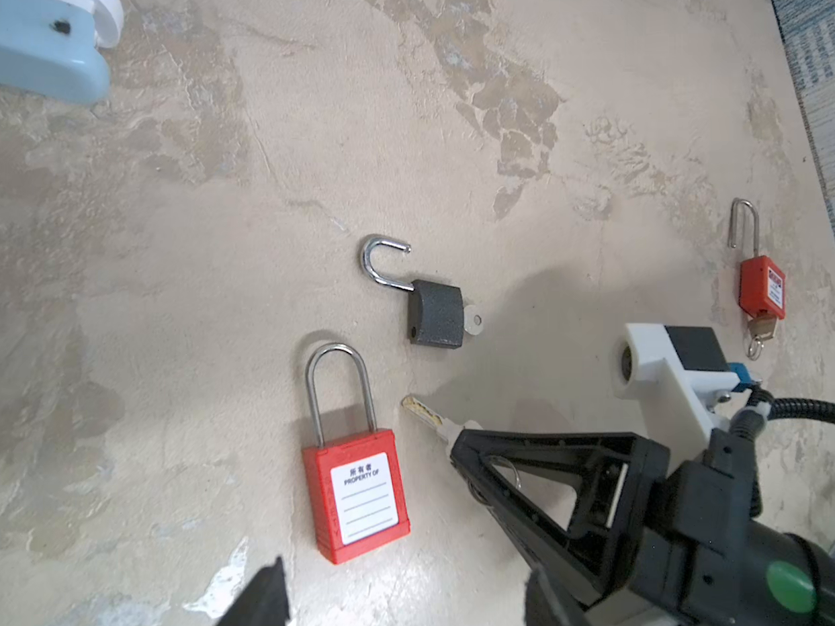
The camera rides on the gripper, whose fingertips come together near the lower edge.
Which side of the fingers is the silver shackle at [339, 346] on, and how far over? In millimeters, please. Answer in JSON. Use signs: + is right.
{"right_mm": -30}

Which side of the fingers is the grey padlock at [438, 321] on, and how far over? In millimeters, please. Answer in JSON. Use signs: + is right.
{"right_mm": 19}

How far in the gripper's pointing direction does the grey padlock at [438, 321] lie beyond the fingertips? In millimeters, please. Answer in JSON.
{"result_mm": 153}

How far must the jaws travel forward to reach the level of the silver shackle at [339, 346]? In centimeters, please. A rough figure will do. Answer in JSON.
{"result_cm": 13}

